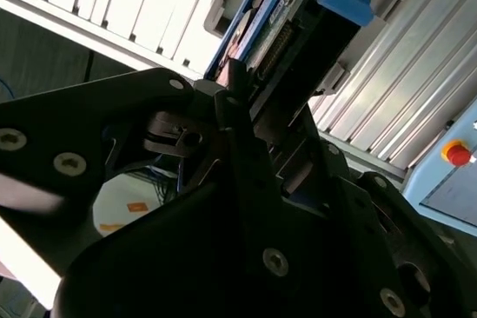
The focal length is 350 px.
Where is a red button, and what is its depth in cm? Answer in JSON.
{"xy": [458, 154], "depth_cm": 47.8}
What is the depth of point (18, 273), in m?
0.07
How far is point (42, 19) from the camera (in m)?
0.45
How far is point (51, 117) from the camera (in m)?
0.08
